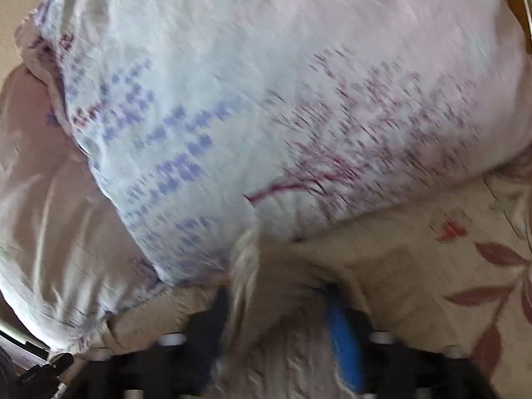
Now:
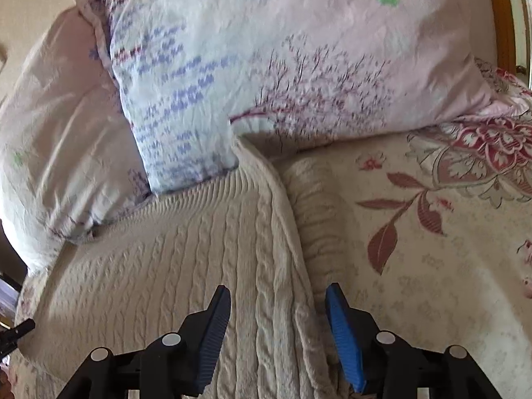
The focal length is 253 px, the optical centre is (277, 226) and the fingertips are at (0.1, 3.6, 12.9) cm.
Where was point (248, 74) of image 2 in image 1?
[265, 126]
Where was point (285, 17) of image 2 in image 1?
[308, 19]
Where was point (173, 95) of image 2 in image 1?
[156, 170]
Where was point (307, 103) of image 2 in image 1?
[366, 161]
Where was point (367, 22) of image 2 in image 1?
[435, 21]
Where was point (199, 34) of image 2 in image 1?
[173, 69]
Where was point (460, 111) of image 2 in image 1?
out of view
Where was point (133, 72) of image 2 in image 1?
[98, 140]
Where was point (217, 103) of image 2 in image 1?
[223, 176]
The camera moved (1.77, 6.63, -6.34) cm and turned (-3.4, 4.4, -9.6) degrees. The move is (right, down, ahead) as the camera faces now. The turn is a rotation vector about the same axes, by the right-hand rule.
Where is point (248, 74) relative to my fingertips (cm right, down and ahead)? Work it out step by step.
In image 1: (265, 126)
Lens distortion: too large to triangulate
Depth by eye ≈ 17.9 cm
Right of the camera ≈ -2.3 cm
Down from the camera ≈ -12.4 cm
Offset = (right, down, depth) − fingertips = (-2.3, -12.4, 17.9) − (0.1, 3.6, 12.9) = (-2.4, -16.0, 5.0) cm
Between the fingers? no
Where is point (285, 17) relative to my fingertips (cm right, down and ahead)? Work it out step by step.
In image 1: (308, 19)
Lens distortion: too large to triangulate
Depth by eye ≈ 14.7 cm
Right of the camera ≈ 0.6 cm
Down from the camera ≈ -16.4 cm
Offset = (right, down, depth) − fingertips = (0.6, -16.4, 14.7) − (0.1, 3.6, 12.9) = (0.5, -20.0, 1.8) cm
Between the fingers? no
